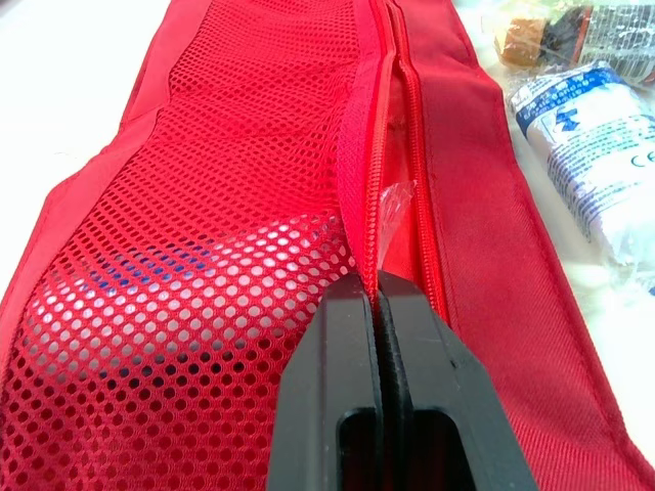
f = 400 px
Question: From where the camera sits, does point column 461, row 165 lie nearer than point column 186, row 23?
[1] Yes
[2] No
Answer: 1

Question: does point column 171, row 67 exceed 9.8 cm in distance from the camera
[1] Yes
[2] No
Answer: 1

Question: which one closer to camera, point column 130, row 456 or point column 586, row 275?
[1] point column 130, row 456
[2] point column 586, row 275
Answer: 1

